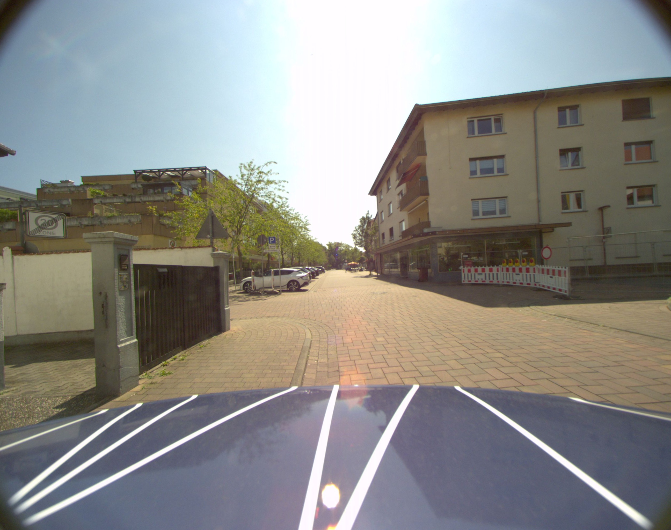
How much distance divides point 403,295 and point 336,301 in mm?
3208

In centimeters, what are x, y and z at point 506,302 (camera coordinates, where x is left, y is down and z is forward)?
(-614, 125, 852)

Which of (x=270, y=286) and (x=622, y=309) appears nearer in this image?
(x=622, y=309)

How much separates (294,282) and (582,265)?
62.1ft

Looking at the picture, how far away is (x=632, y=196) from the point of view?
15299 mm

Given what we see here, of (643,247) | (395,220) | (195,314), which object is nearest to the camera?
(195,314)

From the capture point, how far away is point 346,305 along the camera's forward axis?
922cm

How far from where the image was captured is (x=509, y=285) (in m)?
11.8

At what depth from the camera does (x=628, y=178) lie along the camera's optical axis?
1517cm

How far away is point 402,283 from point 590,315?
11414 millimetres

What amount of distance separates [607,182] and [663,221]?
4.13m

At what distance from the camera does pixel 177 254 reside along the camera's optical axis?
5.50m

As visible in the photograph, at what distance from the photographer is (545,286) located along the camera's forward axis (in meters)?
9.62

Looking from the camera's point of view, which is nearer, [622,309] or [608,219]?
[622,309]

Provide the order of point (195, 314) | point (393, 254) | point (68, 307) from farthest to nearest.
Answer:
point (393, 254) > point (68, 307) > point (195, 314)

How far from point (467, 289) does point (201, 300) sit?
485 inches

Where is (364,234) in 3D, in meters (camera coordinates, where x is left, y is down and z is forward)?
(-4.11, -4.87, 35.17)

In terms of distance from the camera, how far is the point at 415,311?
7591 millimetres

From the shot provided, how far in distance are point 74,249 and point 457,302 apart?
9.91m

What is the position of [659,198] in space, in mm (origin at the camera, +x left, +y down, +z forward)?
(-20567, -4398, 15017)

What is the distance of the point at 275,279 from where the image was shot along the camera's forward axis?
1541 cm

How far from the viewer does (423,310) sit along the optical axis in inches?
301

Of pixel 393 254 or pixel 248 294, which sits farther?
pixel 393 254
